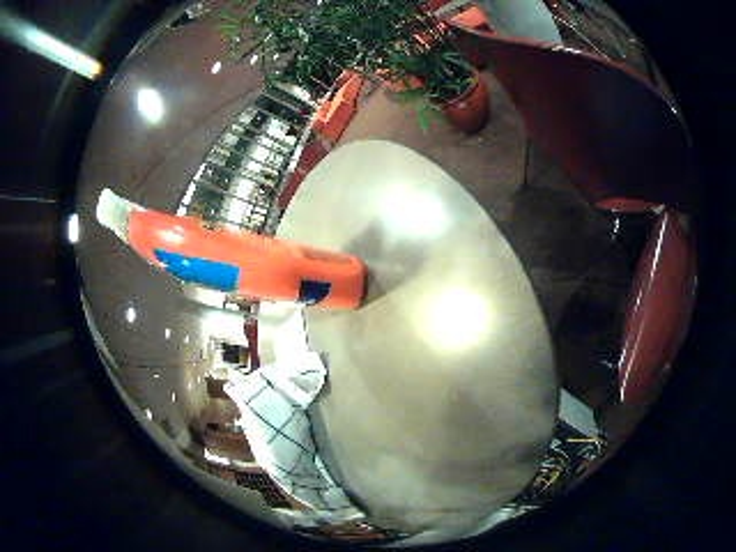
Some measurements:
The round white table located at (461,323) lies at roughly 9 cm from the camera.
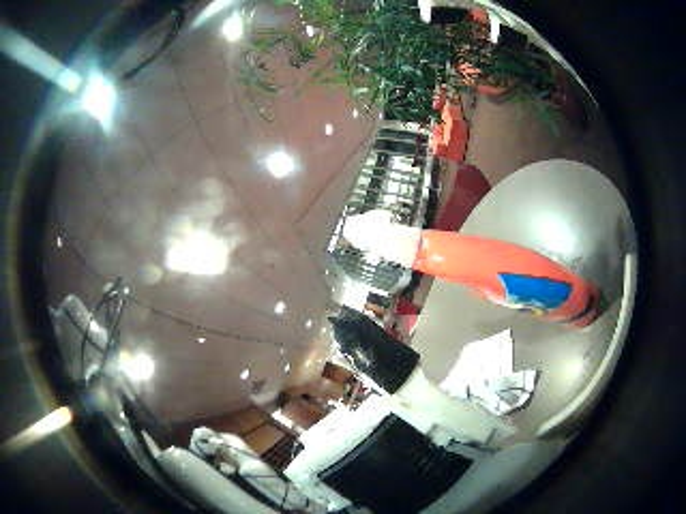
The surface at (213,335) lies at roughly 207 cm from the camera.
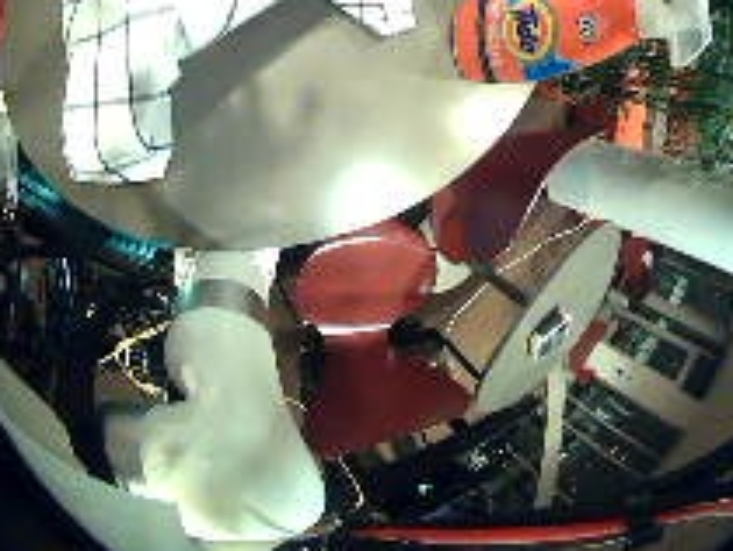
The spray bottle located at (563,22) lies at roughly 10 cm from the camera.
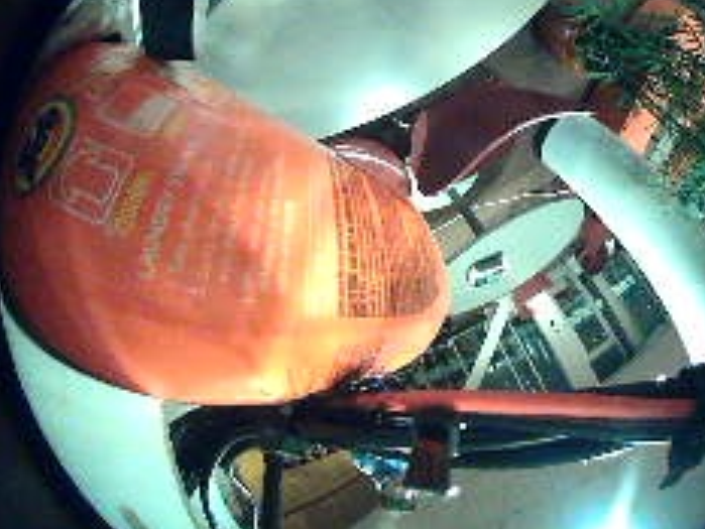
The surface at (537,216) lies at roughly 65 cm from the camera.
